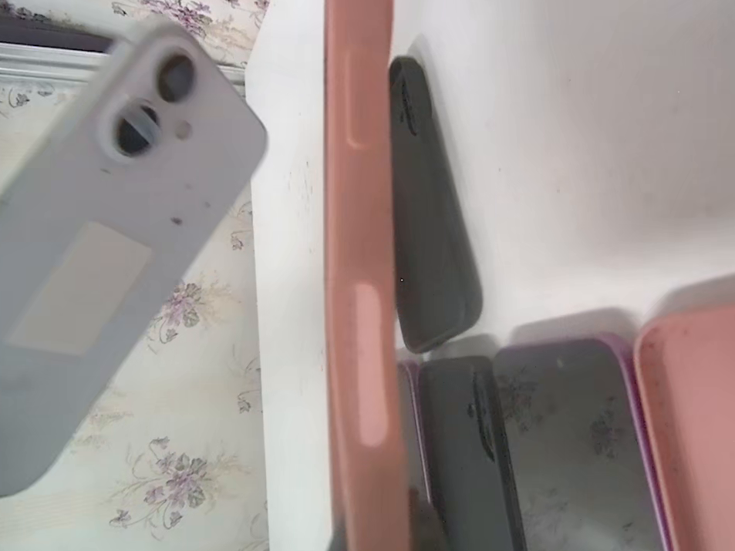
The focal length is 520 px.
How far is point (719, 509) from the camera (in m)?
0.144
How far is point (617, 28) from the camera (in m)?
0.175
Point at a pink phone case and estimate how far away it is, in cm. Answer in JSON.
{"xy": [369, 455], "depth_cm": 7.3}
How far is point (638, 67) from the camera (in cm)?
16.8
